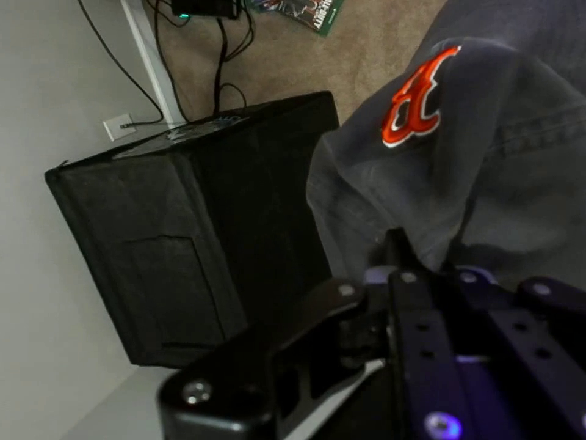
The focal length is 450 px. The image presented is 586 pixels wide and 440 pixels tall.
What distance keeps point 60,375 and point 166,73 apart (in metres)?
1.015

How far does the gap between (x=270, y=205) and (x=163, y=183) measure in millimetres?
269

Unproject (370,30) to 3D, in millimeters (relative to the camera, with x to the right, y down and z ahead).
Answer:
(218, -533, 1247)

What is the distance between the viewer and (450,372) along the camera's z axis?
80 millimetres

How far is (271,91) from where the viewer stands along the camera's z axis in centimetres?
146.2

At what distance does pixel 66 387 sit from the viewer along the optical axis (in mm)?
1330

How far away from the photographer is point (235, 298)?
41.89 inches

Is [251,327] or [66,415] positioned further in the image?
[66,415]

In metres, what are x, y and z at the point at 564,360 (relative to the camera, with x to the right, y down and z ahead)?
(0.052, 0.027, 0.082)

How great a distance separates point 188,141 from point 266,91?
0.522 meters

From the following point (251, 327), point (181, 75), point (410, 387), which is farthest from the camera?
point (181, 75)

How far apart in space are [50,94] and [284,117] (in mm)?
697

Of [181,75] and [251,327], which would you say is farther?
[181,75]

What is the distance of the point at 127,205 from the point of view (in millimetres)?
1138

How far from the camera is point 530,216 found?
0.145 m

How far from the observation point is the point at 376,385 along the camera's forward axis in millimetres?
88

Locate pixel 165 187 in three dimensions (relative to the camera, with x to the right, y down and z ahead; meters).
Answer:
(-0.282, -0.073, 1.027)

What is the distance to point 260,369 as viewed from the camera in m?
0.092

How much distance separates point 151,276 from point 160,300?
0.073 m

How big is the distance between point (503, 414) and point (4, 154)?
57.13 inches

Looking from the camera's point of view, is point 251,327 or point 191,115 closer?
point 251,327

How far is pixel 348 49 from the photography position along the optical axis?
4.252 feet

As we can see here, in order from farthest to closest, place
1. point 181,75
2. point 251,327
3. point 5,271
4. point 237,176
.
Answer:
point 181,75, point 5,271, point 237,176, point 251,327
